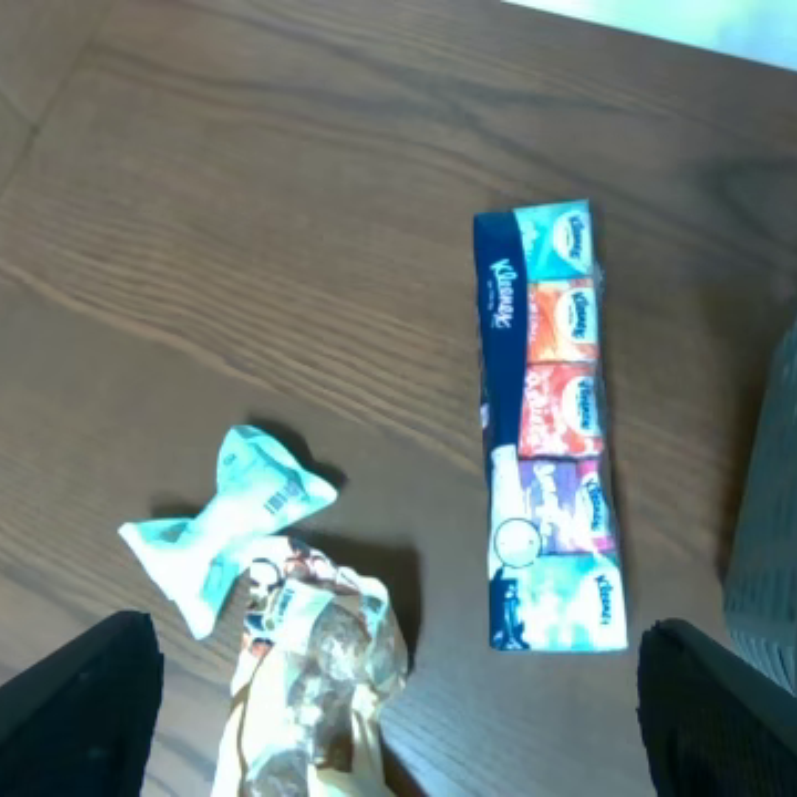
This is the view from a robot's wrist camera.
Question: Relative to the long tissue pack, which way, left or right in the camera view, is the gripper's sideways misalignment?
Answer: Left

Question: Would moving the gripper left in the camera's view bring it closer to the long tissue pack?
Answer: No

